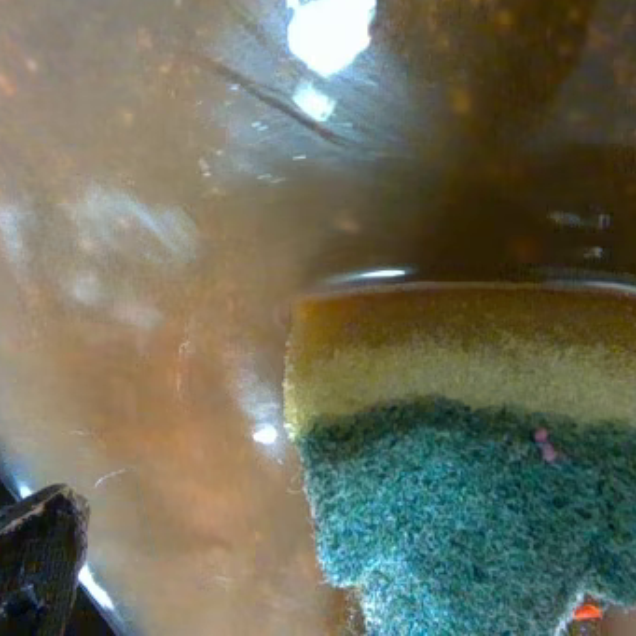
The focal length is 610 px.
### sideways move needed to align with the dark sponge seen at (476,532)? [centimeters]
1.4 centimeters to the right, more or less.

